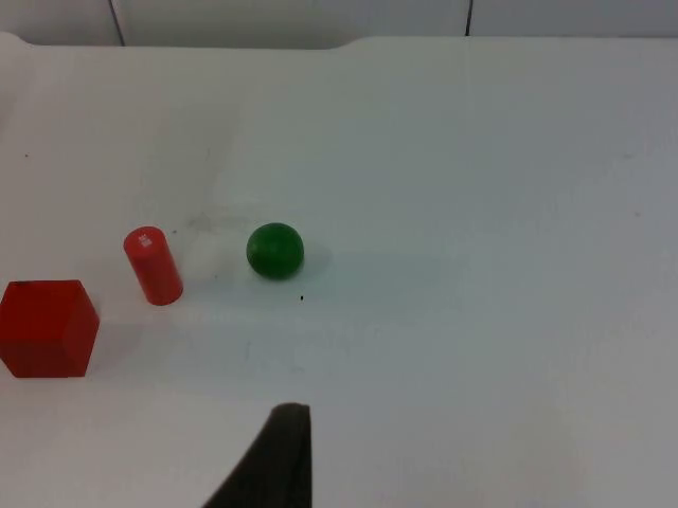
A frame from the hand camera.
Query: What distance separates the green ball from the camera? Round it. Spell it out.
Result: forty-eight centimetres
Query: Quick check: the green ball wider than 3 centimetres?
Result: yes
Query: What distance is there between the green ball near 273,246 and the red block near 48,316? Round it. Spell it out.
Result: sixteen centimetres
